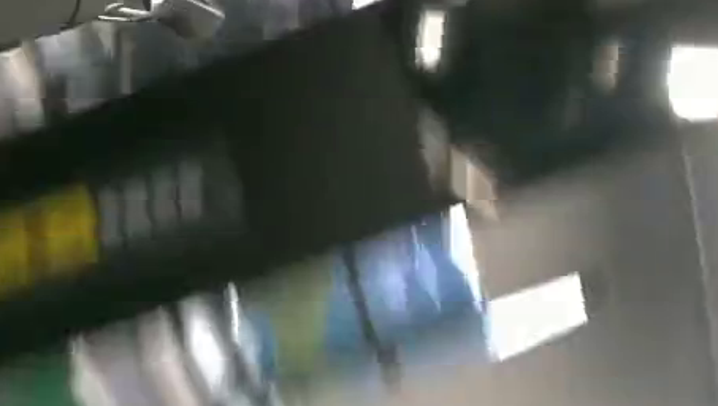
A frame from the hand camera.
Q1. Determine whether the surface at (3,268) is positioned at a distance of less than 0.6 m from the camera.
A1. Yes

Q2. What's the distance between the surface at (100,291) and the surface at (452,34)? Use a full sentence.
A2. Measured point to point, the surface at (100,291) and the surface at (452,34) are 0.239 m apart.

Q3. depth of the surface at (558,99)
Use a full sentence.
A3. The surface at (558,99) sits 0.382 m from the camera.

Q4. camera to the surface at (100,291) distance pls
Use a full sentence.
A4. The distance from the camera to the surface at (100,291) is 0.372 m.

